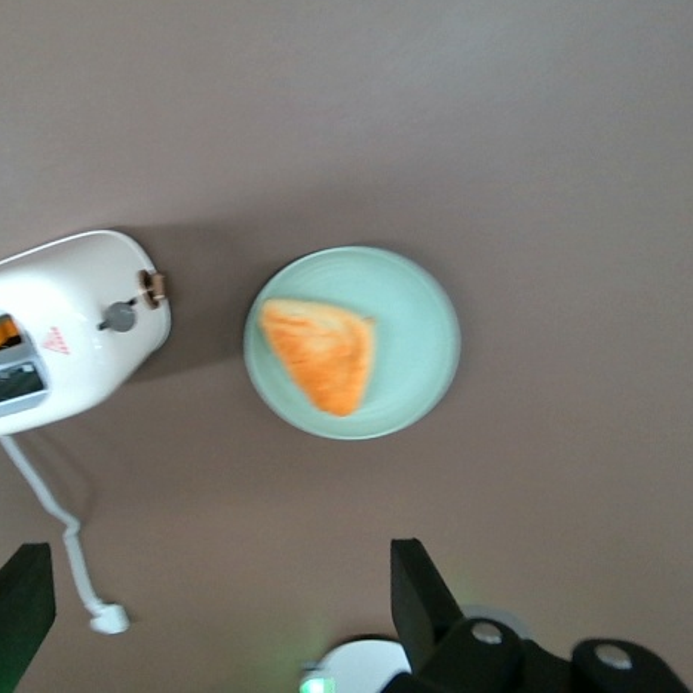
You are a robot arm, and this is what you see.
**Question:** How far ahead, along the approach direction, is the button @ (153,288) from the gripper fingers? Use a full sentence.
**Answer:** Moving straight along its axis, the tool tip reaches the level of the button @ (153,288) after 39.2 centimeters.

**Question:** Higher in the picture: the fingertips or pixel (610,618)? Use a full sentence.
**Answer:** In the picture, the fingertips appear higher than pixel (610,618).

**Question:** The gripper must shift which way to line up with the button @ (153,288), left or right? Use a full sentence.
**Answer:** The button @ (153,288) is positioned to the gripper's left.

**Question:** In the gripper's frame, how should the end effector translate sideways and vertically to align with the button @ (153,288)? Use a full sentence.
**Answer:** The sideways and vertical offset from the gripper's axis to the button @ (153,288) is 9.5 centimeters left and 5.0 centimeters up.

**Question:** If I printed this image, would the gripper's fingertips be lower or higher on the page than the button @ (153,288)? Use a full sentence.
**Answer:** In the image, the gripper's fingertips appear lower than the button @ (153,288).

